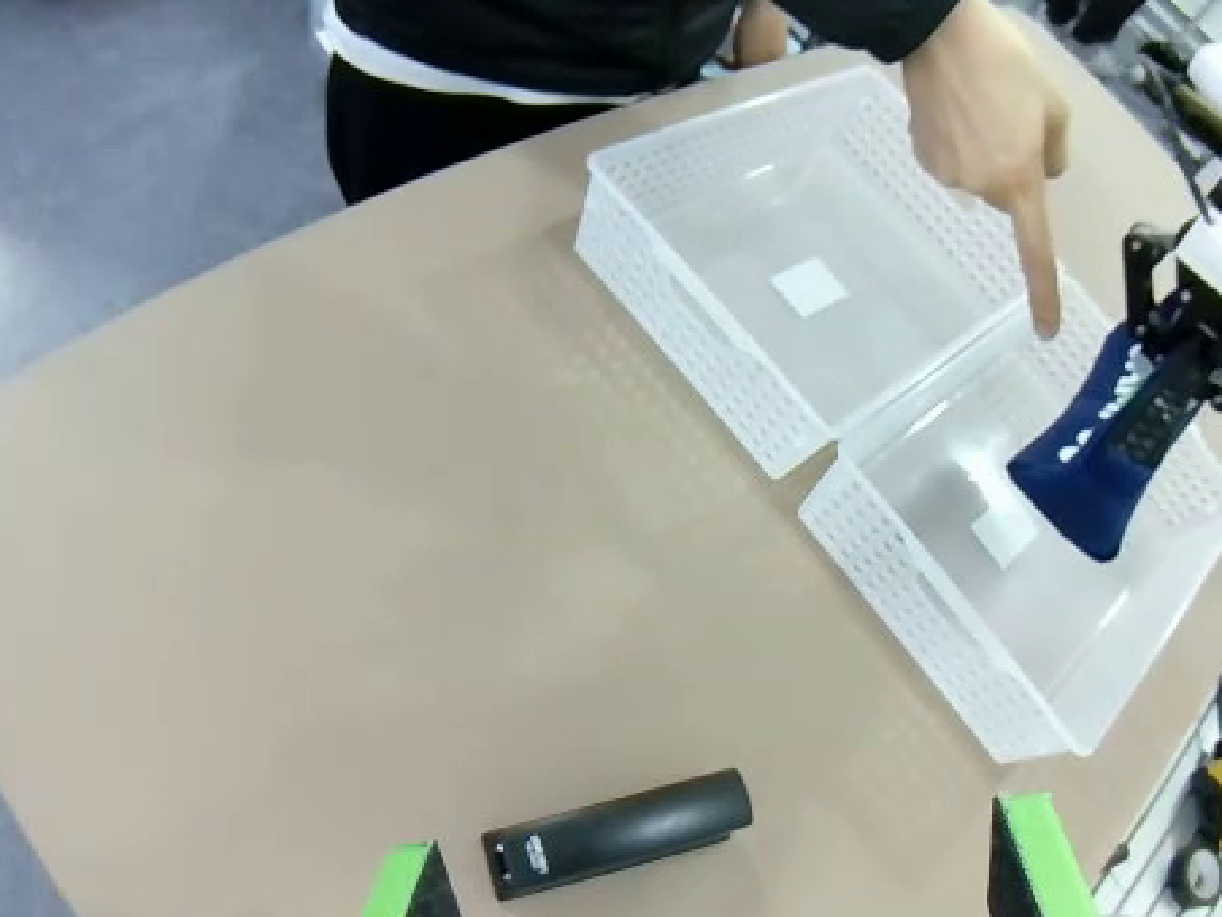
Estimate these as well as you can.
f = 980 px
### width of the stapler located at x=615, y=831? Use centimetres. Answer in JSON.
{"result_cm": 3.1}

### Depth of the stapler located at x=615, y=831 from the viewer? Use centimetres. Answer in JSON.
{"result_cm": 41.6}

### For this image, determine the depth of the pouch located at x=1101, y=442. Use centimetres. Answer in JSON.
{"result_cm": 44.8}

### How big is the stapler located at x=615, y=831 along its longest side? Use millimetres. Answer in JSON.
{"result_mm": 120}

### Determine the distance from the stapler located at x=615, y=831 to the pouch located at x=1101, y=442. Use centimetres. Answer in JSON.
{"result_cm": 30.2}

